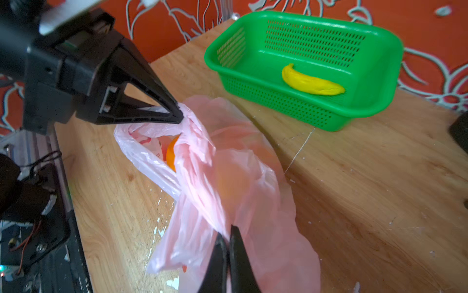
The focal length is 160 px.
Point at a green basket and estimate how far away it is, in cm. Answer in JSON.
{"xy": [351, 54], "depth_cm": 40.1}
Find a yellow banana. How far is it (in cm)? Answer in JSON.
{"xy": [311, 84], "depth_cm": 38.6}
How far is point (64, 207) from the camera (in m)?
0.333
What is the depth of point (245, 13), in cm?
65.2
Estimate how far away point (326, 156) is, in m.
0.324
